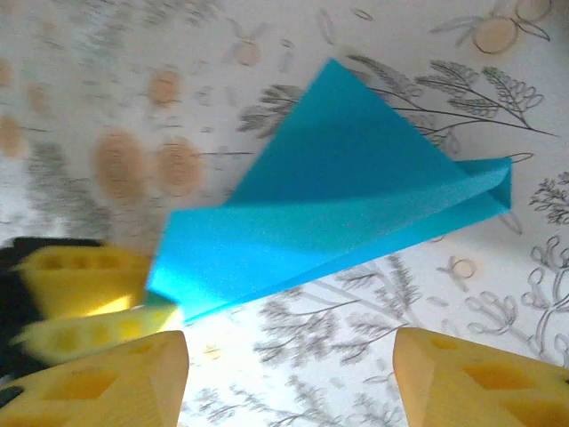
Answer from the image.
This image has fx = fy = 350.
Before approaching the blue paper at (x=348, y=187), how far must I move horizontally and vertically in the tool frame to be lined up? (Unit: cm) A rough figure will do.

2 cm to the right, 3 cm up

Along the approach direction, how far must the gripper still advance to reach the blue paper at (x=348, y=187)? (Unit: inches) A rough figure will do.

2 in

